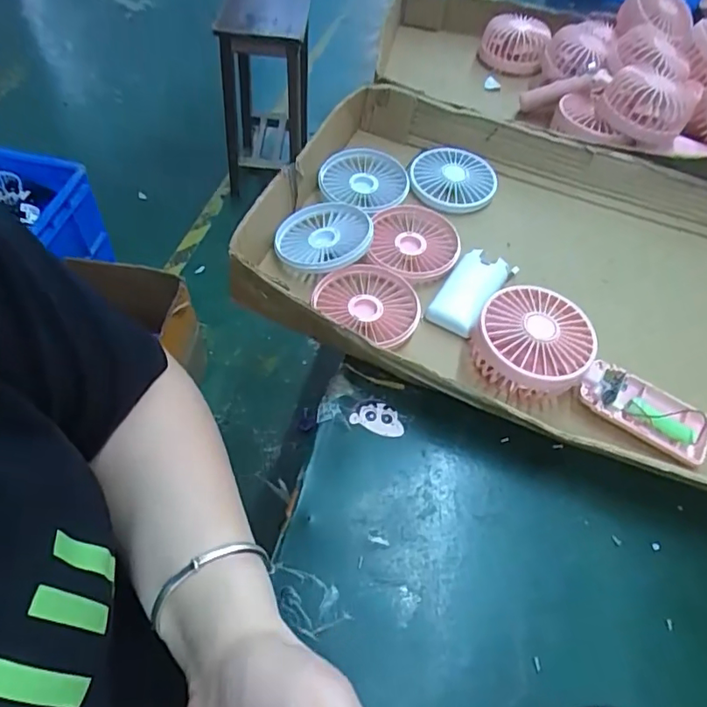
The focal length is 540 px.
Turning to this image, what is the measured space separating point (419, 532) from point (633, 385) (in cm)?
20.5

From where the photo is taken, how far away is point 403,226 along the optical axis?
50.3cm

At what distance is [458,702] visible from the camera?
30.0 cm

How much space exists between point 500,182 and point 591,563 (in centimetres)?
36.6

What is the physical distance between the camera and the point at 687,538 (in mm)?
361

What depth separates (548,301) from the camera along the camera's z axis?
424 mm

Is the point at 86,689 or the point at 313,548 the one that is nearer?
the point at 86,689

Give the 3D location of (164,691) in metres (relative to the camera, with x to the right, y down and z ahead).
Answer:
(-0.103, 0.184, 0.294)

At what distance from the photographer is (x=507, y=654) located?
315 millimetres

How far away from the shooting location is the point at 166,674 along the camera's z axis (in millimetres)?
296

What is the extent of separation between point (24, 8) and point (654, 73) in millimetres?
1968

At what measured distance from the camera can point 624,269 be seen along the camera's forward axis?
1.677 ft

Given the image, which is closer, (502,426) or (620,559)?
(620,559)

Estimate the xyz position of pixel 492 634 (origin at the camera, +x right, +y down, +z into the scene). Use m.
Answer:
(0.083, 0.168, 0.322)

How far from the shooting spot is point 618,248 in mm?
516

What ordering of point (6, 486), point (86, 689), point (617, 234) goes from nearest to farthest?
1. point (6, 486)
2. point (86, 689)
3. point (617, 234)

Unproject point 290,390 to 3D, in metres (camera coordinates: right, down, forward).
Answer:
(-0.146, 0.085, 1.237)

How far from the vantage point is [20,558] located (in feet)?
0.664

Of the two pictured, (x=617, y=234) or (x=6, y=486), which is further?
(x=617, y=234)

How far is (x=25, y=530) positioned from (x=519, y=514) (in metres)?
0.290

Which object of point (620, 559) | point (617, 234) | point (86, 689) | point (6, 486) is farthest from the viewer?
point (617, 234)

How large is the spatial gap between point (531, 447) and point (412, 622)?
152mm

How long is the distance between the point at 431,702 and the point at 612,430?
231 millimetres
